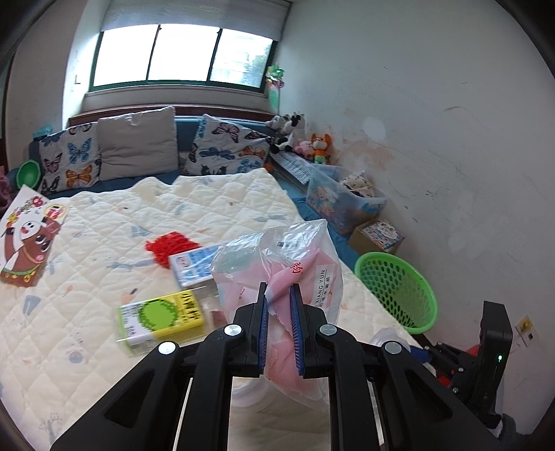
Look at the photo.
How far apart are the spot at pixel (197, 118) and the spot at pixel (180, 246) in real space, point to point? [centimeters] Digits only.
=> 147.6
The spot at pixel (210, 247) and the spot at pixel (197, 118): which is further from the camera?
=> spot at pixel (197, 118)
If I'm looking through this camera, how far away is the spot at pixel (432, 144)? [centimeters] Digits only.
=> 79.7
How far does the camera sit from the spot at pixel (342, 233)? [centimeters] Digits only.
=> 110.3
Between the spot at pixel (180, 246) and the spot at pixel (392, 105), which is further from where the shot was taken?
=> spot at pixel (392, 105)
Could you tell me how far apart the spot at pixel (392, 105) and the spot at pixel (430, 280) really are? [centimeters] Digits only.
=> 99.9
